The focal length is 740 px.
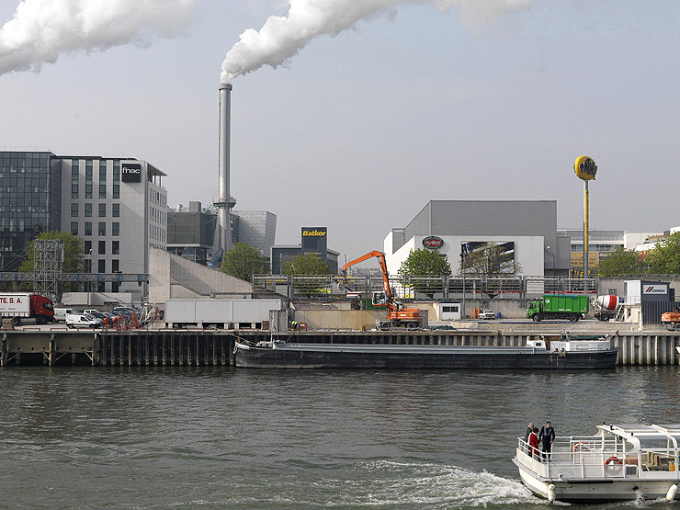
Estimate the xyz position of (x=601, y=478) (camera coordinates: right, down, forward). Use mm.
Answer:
(9485, 8102, 26828)

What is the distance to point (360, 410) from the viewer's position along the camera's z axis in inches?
1754

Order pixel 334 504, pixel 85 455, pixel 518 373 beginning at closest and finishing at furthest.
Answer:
pixel 334 504 → pixel 85 455 → pixel 518 373

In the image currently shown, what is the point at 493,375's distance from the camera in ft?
205

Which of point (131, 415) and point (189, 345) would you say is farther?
point (189, 345)

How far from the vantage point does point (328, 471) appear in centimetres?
3056

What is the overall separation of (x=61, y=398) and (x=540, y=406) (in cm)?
3098

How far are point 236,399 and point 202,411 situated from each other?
207 inches

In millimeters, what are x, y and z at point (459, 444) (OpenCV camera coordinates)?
(5638, 8968, 35031)

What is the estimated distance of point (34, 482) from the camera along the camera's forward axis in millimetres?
28953

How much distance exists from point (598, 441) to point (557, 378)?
33673 millimetres

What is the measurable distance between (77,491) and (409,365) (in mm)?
41400

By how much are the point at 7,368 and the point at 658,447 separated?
58.1 meters

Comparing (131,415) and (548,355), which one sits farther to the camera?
(548,355)

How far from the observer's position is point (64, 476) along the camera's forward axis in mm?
29797

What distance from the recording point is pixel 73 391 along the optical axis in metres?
51.7

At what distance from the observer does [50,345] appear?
226ft

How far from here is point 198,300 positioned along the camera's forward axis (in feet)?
249

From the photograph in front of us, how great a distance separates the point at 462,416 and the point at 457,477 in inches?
506

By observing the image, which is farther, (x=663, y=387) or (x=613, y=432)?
(x=663, y=387)

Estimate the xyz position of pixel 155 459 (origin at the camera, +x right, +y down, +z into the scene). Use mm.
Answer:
(-8075, 8981, 32406)

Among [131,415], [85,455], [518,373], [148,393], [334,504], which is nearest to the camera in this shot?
[334,504]

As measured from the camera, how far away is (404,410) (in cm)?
4456
